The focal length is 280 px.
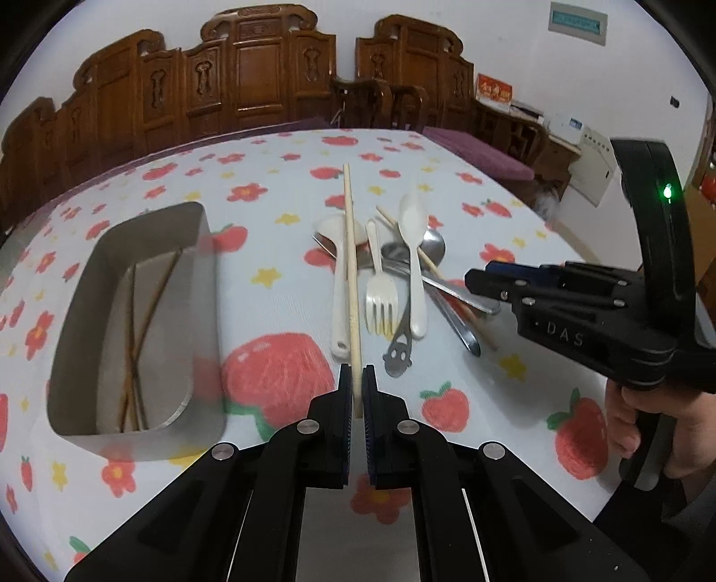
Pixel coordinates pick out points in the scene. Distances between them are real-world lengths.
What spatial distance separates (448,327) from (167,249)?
282 mm

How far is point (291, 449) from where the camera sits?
65mm

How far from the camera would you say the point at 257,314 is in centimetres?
20.4

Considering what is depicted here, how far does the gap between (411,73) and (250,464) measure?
156.0 centimetres

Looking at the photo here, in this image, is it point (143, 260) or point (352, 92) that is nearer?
point (143, 260)

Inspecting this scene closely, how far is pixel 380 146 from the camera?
19.84 inches

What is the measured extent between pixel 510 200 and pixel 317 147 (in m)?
0.370

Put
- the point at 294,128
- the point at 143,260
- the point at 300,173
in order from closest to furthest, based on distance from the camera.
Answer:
the point at 143,260
the point at 300,173
the point at 294,128

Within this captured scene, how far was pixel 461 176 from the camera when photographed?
0.441 meters

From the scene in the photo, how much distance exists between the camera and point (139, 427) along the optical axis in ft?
0.423

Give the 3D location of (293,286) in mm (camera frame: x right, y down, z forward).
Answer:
(-54, -15, 226)

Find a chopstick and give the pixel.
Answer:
(351, 269)

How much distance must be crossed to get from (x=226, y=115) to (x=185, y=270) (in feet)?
3.581

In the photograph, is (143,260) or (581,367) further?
(143,260)

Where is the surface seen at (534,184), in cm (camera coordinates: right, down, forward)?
(79.4, -53.8, 96.6)

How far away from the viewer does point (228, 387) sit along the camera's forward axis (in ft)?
0.533

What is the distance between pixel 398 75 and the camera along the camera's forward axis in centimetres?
100.2

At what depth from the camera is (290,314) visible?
207mm
